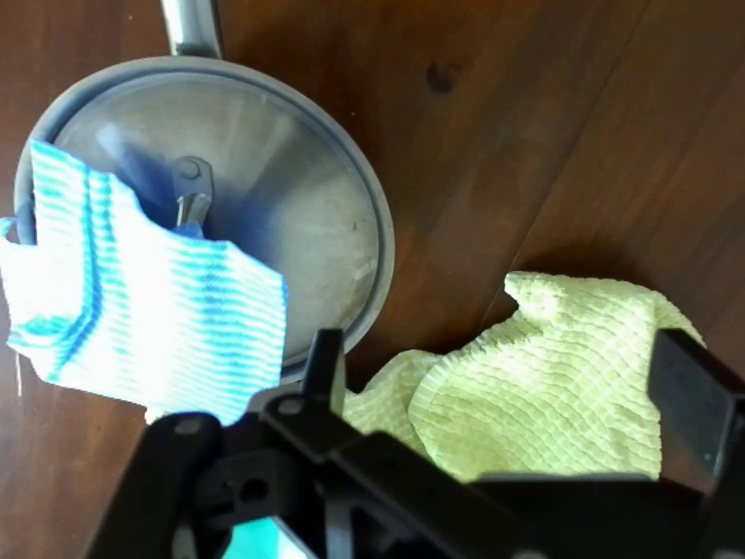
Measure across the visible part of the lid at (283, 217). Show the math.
True span: about 16.7 cm
Edges: (137, 77), (378, 309)
Apparent span = sqrt((378 - 137)^2 + (309 - 77)^2) = 335 px
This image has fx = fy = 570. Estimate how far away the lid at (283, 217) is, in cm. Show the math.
Distance = focal length * true span / apparent span = 570 * 16.7 / 335 = 28.4 cm
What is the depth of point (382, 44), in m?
0.34
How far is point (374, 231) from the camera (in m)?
0.30
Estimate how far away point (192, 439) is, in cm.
10.3
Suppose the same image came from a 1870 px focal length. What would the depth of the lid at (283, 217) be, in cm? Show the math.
Distance = focal length * true span / apparent span = 1870 * 16.7 / 335 = 93.2 cm
